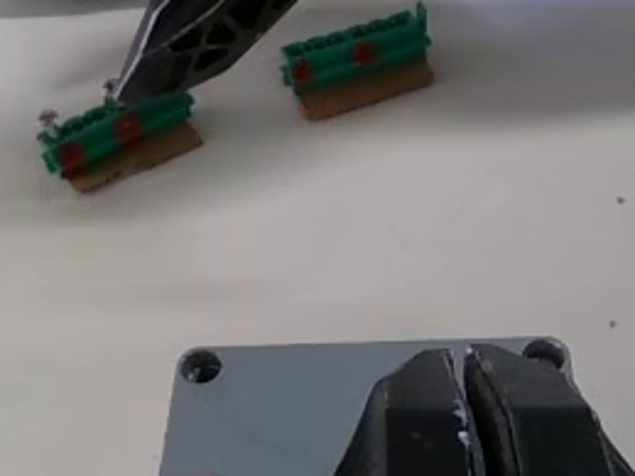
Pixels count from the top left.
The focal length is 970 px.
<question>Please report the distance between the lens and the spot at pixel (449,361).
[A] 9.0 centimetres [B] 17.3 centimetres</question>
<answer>[A] 9.0 centimetres</answer>
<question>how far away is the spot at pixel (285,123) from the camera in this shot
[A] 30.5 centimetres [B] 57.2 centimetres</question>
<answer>[A] 30.5 centimetres</answer>
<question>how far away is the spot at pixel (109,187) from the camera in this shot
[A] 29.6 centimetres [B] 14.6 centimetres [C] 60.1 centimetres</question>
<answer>[A] 29.6 centimetres</answer>
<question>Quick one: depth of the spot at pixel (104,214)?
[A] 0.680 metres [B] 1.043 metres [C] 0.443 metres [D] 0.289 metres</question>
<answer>[D] 0.289 metres</answer>
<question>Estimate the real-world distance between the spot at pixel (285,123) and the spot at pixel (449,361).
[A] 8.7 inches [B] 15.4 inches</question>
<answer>[A] 8.7 inches</answer>
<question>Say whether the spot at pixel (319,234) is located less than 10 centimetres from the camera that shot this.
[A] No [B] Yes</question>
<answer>[A] No</answer>
